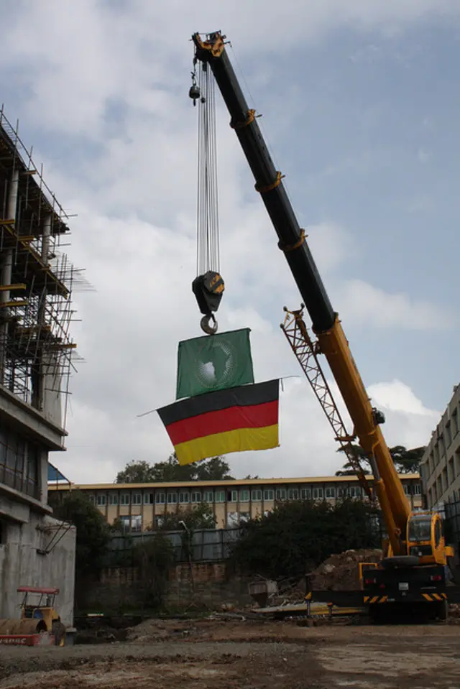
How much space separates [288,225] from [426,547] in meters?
12.2

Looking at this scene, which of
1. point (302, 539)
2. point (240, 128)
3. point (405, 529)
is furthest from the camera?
point (302, 539)

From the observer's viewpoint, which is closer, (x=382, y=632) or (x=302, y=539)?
(x=382, y=632)

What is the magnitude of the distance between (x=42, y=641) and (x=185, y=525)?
35.6m

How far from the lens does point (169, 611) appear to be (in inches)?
1933

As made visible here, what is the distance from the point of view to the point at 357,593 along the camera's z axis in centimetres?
2552

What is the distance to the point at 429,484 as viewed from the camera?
63.5 meters

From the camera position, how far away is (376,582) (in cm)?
2511

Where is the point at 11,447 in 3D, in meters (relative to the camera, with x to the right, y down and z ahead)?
(-12.17, 5.76, 40.34)

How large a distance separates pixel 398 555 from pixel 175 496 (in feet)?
176

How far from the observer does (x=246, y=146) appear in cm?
2100

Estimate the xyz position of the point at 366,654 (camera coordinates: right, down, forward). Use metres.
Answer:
(2.88, 6.57, 15.34)

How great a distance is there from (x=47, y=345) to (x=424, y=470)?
126ft

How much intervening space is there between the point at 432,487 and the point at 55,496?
32275mm

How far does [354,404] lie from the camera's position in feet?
80.0

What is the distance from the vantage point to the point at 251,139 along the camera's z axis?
68.5 feet

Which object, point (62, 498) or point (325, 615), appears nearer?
point (325, 615)

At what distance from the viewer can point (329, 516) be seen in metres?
52.6

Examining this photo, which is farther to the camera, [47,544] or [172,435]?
[47,544]

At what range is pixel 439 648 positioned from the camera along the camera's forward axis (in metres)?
16.7

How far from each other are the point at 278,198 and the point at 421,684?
555 inches

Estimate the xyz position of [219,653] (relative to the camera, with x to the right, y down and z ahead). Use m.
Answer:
(-0.23, 6.71, 15.75)

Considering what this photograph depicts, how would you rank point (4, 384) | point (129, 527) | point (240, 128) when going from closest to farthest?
1. point (240, 128)
2. point (4, 384)
3. point (129, 527)
